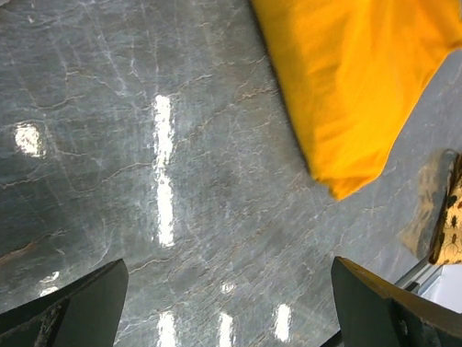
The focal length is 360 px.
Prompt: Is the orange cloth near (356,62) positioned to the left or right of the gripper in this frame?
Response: right

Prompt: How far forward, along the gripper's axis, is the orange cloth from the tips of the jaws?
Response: roughly 134 mm

